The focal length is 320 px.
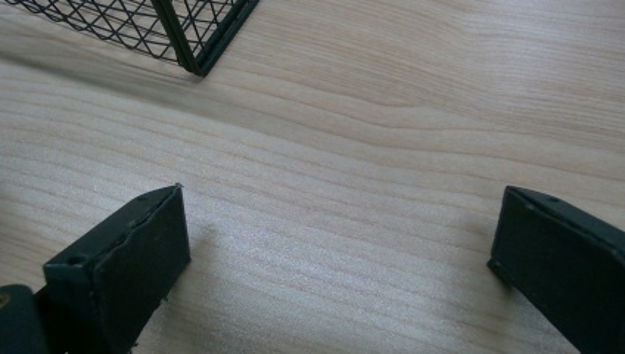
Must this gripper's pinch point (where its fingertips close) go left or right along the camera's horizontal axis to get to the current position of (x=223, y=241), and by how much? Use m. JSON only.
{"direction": "left", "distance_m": 0.036}

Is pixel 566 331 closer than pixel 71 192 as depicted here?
Yes

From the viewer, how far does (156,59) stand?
0.133 metres

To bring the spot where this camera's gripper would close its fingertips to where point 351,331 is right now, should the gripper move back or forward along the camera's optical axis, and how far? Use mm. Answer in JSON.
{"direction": "back", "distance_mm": 25}

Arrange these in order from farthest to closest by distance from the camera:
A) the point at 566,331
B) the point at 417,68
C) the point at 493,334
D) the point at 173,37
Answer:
the point at 417,68 > the point at 173,37 > the point at 493,334 > the point at 566,331

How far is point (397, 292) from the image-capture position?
3.60 inches

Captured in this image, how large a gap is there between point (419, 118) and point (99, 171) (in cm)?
11.5

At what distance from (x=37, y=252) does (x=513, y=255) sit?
13.4 cm

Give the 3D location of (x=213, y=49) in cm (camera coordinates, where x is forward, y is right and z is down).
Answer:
(13.3, -4.1, -5.3)

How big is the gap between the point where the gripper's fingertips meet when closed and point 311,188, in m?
0.011

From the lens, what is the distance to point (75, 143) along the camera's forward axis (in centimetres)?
11.5

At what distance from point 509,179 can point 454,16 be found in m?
0.082

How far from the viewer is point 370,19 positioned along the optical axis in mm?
144

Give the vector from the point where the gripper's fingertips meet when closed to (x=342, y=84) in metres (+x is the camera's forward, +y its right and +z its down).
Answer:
(0.014, 0.003, -0.043)

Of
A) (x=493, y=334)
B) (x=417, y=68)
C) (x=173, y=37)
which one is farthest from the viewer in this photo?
(x=417, y=68)

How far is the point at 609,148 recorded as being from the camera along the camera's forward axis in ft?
0.369

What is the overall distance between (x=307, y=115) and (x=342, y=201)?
1.43 inches

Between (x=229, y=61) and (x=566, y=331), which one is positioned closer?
(x=566, y=331)

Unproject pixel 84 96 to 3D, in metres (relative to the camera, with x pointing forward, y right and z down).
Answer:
(0.125, -0.089, -0.031)

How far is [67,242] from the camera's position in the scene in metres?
0.098

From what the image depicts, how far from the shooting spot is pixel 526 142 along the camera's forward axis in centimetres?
11.4

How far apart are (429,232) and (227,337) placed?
0.066 m

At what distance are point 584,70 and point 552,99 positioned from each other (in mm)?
24

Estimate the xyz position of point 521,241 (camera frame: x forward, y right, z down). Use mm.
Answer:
(74, 49, 15)

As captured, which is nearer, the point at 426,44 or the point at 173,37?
the point at 173,37

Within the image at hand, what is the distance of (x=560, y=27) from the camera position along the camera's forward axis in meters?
0.141

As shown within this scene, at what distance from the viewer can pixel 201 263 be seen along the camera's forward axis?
95 mm
